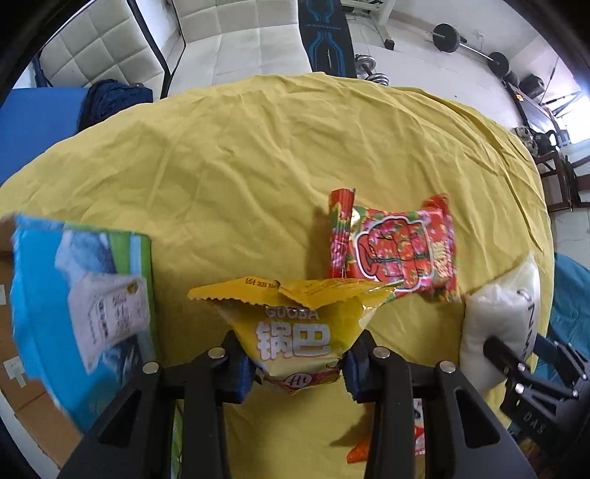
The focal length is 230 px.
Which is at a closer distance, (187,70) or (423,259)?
(423,259)

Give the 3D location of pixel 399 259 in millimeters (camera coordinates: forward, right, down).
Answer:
(131, 64, 6)

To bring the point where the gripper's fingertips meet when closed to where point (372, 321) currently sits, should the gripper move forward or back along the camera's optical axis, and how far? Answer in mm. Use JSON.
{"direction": "forward", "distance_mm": 24}

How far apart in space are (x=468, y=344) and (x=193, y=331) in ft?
0.717

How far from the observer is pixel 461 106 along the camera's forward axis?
0.544 feet

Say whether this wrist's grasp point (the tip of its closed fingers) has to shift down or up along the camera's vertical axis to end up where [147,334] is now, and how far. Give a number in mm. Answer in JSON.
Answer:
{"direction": "down", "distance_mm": 23}

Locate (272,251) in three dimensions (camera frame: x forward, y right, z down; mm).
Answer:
(149, -15, 1)

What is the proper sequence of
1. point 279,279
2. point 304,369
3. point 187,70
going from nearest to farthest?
point 304,369
point 279,279
point 187,70

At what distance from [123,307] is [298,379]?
10.3 cm

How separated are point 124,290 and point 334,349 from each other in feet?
0.380

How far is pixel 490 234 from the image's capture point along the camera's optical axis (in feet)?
0.502

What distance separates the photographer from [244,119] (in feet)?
0.464

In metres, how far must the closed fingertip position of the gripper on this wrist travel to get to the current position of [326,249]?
0.046

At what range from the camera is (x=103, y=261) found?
0.279ft

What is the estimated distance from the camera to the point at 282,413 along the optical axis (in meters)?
0.150

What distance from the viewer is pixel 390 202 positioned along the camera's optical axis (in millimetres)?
154

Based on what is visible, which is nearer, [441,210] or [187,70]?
[441,210]

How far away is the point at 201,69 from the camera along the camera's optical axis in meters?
0.459

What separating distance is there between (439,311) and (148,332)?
0.222m

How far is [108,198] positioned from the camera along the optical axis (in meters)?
0.134

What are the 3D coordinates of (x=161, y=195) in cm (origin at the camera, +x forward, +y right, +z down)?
(13.9, -9.7, -3.9)

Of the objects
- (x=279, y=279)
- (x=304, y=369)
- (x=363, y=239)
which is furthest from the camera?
(x=279, y=279)

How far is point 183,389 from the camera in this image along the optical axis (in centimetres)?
6.1

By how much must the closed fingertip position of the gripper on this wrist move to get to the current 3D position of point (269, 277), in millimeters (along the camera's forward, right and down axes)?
(18, -17, -16)

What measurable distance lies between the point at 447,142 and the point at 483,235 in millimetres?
91

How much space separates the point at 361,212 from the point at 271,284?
0.073 metres

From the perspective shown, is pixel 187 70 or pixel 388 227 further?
pixel 187 70
